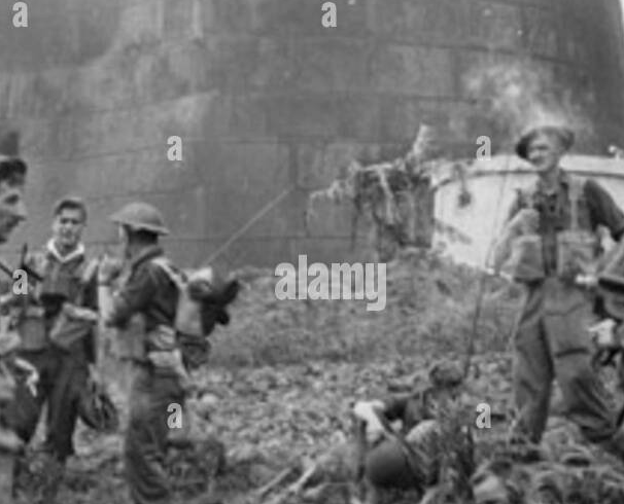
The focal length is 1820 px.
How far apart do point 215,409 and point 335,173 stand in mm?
4471

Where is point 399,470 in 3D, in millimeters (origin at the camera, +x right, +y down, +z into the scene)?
(359, 902, 7461)

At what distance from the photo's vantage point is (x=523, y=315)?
29.7 ft

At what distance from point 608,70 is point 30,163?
5273mm

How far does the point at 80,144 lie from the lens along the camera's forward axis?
1583 cm

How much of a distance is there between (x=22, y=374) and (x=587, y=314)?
297 cm

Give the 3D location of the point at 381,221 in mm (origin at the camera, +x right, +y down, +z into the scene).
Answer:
(546, -238, 14277)

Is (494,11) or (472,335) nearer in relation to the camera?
(472,335)

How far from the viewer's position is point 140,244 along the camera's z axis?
9.32 metres

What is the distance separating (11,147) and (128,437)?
24.0 ft

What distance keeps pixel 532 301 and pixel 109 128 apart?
7.37 metres

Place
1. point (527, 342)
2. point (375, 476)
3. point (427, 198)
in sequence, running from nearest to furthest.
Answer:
point (375, 476) < point (527, 342) < point (427, 198)

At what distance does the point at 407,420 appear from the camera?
25.3 ft

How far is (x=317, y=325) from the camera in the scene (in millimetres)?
12841

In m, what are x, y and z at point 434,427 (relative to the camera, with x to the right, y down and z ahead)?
(0.52, 0.75, 7.69)

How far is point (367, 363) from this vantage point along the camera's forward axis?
468 inches

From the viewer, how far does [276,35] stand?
50.7 feet

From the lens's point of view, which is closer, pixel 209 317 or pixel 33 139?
pixel 209 317

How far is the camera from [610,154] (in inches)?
629

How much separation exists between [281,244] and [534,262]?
6.20 m

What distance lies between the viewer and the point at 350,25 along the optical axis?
612 inches

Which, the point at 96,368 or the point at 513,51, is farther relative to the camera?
the point at 513,51

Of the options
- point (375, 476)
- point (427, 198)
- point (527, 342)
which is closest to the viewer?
point (375, 476)
